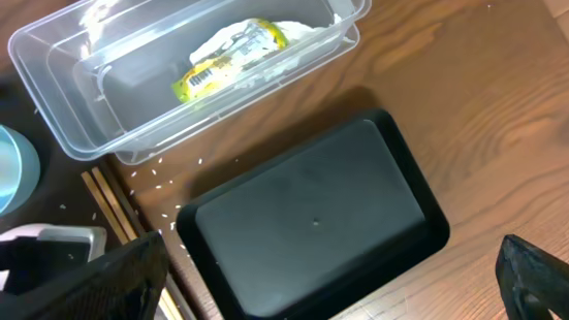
How far does the hand need to go straight ahead to be even with the light blue bowl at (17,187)? Roughly is fine. Reply in plain English.
Moving straight along its axis, the tool tip reaches the level of the light blue bowl after 209 millimeters.
how far left-right is the light blue bowl relative to the hand
Roughly is fine. Reply in plain English.
Centering the tool tip on the light blue bowl calls for a sideways translation of 312 millimeters to the left.
